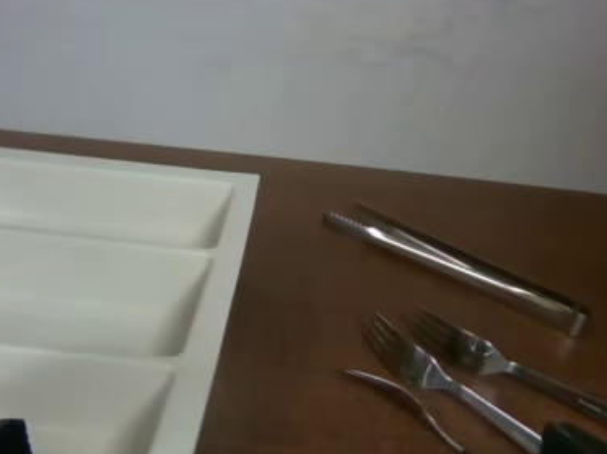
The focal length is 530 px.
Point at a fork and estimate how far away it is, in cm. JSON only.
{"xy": [454, 342], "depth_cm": 35.1}
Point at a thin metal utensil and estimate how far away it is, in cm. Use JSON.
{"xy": [386, 384], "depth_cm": 32.3}
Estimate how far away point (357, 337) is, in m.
0.361
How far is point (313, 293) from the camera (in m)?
0.398
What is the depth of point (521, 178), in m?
0.614
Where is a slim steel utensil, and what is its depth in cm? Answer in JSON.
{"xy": [386, 231], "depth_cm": 47.2}
